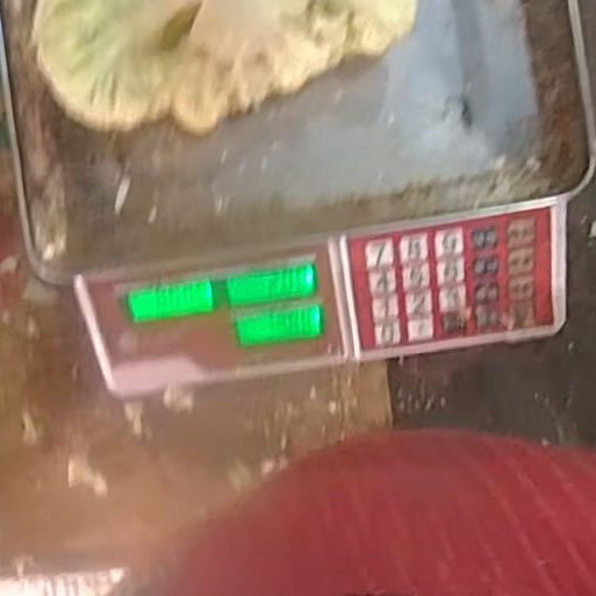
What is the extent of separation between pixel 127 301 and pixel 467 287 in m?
0.22

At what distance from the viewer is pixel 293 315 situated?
486 millimetres

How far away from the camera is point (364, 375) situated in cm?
51.6

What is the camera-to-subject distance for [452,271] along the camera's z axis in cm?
46.8

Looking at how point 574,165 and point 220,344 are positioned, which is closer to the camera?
point 574,165

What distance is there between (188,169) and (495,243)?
0.19 meters

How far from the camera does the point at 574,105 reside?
0.42 m

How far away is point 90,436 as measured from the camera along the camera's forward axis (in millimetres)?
528

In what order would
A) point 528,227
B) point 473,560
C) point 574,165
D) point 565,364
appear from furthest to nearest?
1. point 565,364
2. point 528,227
3. point 574,165
4. point 473,560

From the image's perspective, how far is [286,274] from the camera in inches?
18.59

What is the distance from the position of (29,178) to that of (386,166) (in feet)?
0.69

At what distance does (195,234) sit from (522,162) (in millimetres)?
189

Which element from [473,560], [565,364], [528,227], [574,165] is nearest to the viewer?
[473,560]

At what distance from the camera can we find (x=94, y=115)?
36.1 cm

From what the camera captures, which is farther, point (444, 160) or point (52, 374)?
point (52, 374)

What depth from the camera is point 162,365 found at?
0.49 meters

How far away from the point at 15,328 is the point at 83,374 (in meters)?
0.06

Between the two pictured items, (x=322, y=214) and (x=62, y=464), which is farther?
(x=62, y=464)

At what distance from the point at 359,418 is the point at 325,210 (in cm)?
16.4

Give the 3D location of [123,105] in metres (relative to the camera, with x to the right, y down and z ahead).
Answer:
(-0.089, -0.098, 0.368)

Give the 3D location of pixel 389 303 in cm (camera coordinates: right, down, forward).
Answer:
(5.9, 0.4, 48.1)

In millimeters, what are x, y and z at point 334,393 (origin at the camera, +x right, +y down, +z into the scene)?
(24, 68, 518)

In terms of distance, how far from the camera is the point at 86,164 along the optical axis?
43.7cm
